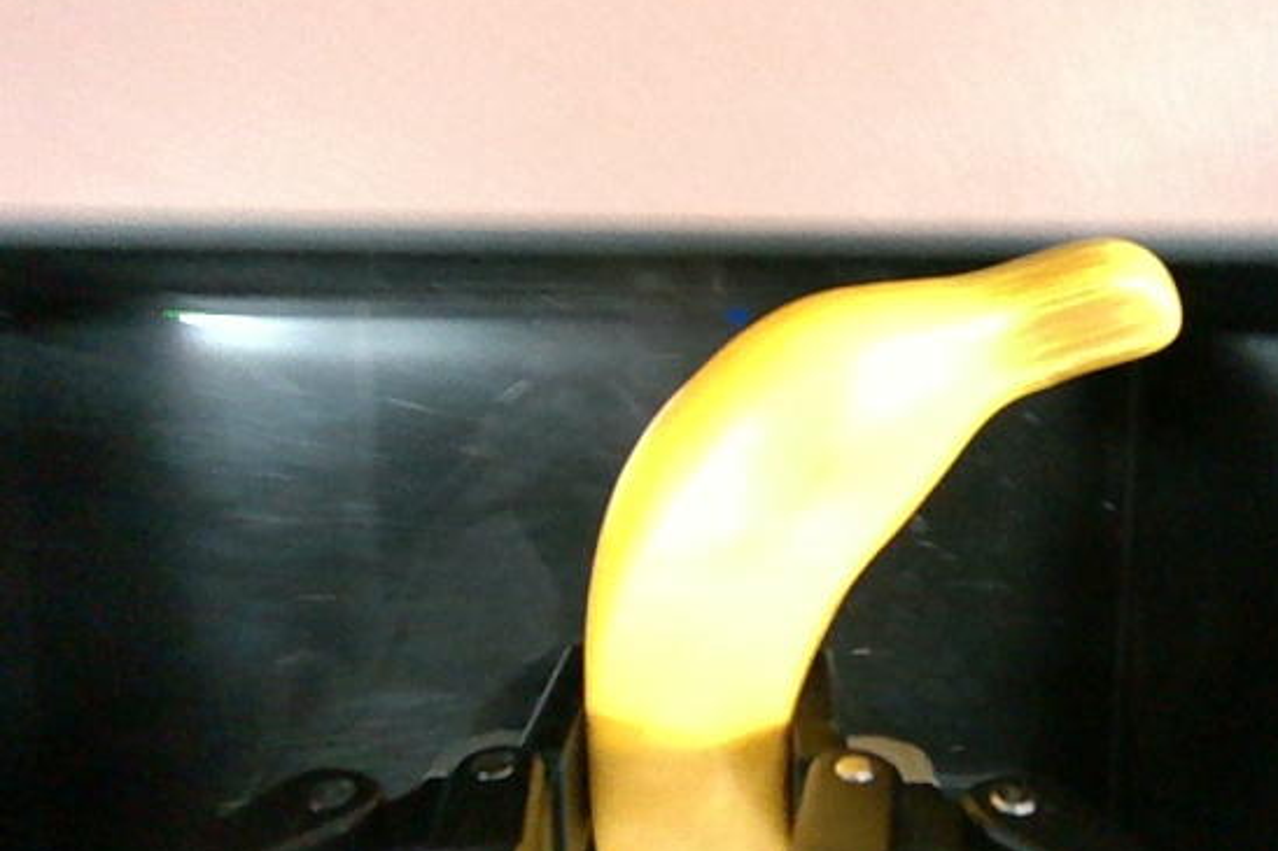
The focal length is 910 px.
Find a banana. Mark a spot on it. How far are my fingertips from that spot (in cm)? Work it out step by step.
Where the fingertips would meet: at (696, 731), depth ≈ 16.4 cm
Banana: at (796, 523), depth ≈ 12.7 cm
Forward = object depth − fingertip depth = 12.7 − 16.4 = -3.7 cm
Right of the fingertips ≈ 1.6 cm
Down from the fingertips ≈ -4.4 cm
Total distance = √(forward² + right² + down²) = √((-3.7)² + 1.6² + (-4.4)²) = 6.0 cm
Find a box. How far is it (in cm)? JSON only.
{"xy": [281, 523], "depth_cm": 23.2}
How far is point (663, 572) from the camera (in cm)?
12.7
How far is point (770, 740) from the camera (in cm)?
13.3
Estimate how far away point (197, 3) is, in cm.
22.2
